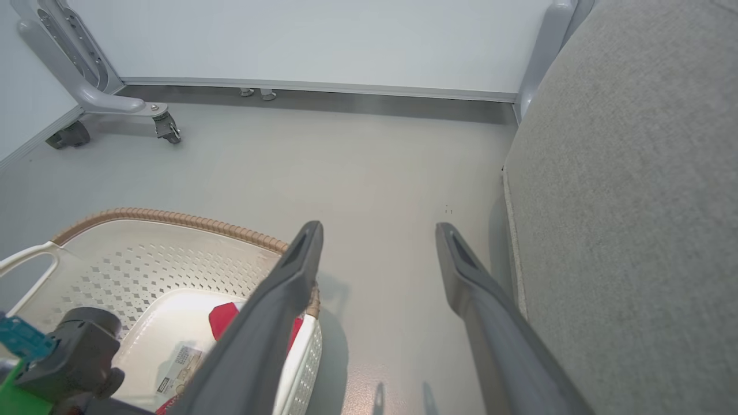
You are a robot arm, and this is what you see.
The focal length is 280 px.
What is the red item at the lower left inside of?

A white basket

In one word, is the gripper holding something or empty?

Empty

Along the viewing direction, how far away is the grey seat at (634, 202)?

13.8 cm.

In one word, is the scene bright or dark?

Bright

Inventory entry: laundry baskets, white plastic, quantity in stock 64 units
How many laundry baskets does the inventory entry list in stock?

The entry lists 64 units in stock.

